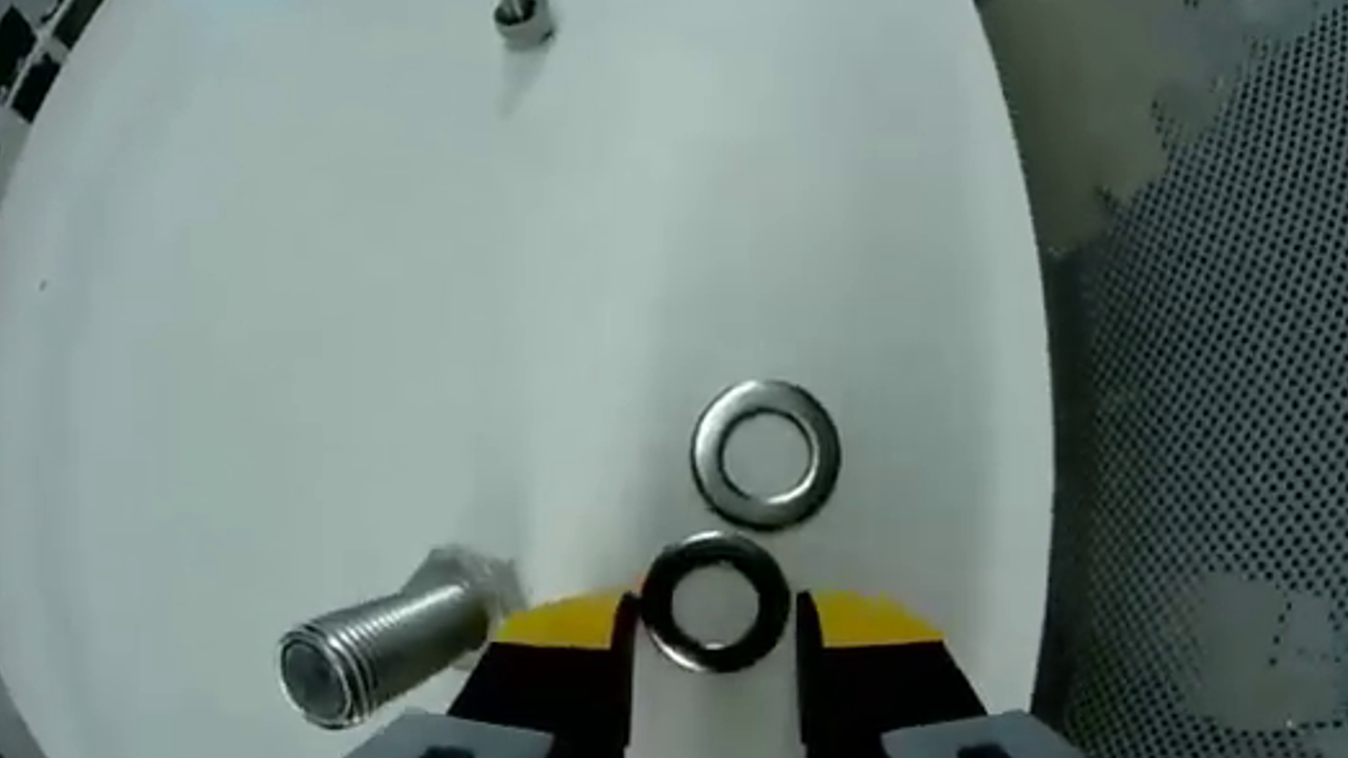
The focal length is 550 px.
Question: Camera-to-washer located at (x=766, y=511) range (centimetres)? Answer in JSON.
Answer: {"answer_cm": 12.8}

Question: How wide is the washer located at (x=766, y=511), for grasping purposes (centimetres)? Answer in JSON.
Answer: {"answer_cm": 3.6}

